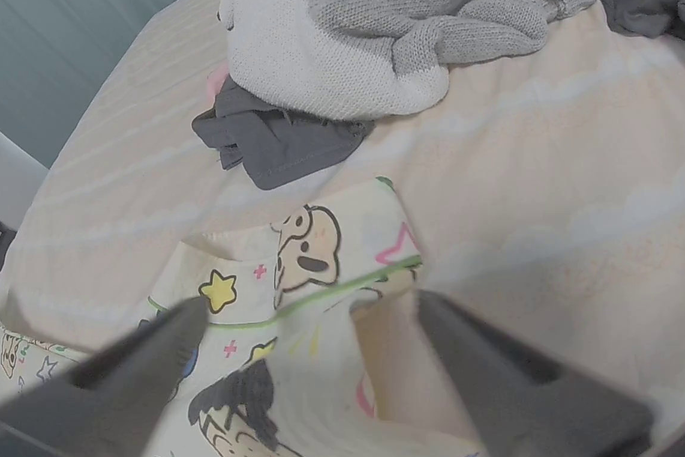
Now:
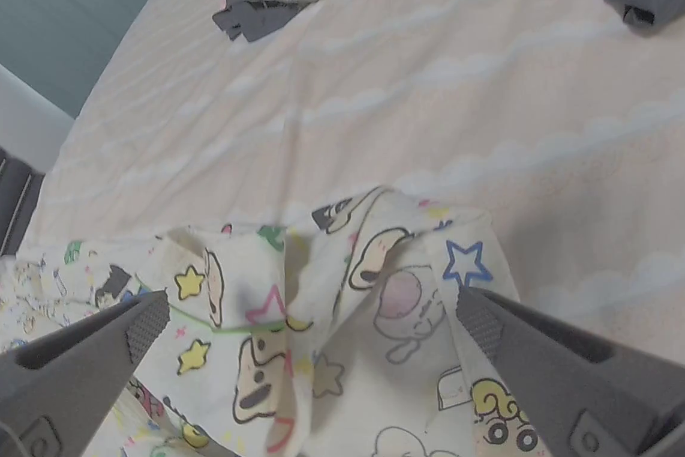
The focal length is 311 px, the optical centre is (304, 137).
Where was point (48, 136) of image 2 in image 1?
[22, 189]
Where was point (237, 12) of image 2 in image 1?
[234, 124]
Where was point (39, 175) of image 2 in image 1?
[10, 232]
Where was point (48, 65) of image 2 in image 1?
[23, 112]
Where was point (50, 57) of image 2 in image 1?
[25, 104]
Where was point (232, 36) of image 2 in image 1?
[227, 163]
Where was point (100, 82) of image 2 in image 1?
[58, 163]
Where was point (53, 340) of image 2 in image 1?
on the gripper
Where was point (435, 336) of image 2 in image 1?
out of view
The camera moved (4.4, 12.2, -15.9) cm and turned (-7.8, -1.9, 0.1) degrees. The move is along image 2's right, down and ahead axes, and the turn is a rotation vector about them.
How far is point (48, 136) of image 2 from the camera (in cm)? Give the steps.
In image 1: (22, 189)
Lens distortion: too large to triangulate
Depth ≈ 167.5 cm
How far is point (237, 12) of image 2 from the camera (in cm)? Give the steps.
In image 1: (234, 124)
Lens distortion: too large to triangulate
Depth ≈ 36.5 cm
